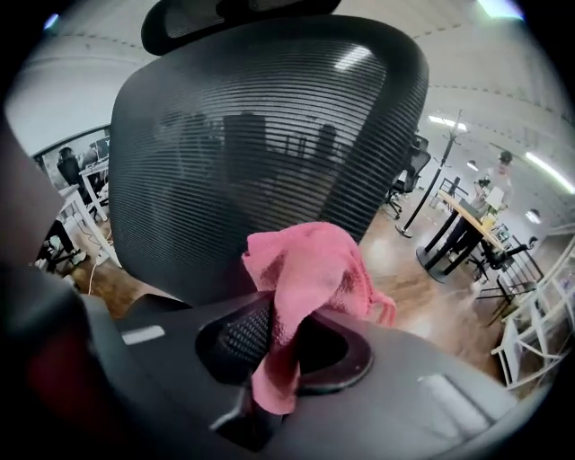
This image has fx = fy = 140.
[request] i need the depth for pixel 276,264
Tell me briefly.
[reply] 10.5 centimeters from the camera.
[request] i need the depth for the pink cloth at 310,265
Tell me briefly.
[reply] 8.4 centimeters from the camera.
[request] i need the depth for pixel 296,299
Tell me briefly.
[reply] 7.6 centimeters from the camera.
